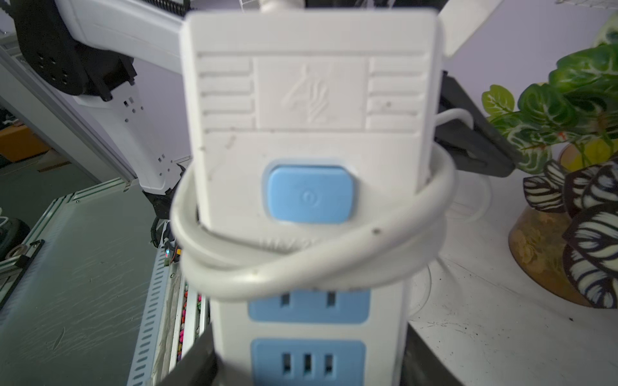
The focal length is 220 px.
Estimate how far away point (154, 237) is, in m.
0.554
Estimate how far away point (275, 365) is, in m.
0.066
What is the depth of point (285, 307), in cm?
6.1
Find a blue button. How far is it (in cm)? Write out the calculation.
Position in the image: (310, 193)
Edge pixels: (266, 193), (353, 195)
Apparent span = sqrt((353 - 266)**2 + (195 - 193)**2) = 87 px
True span ~ 2.1 cm
Distance from the camera = focal length * true span / apparent span = 220 * 2.1 / 87 = 5.3 cm
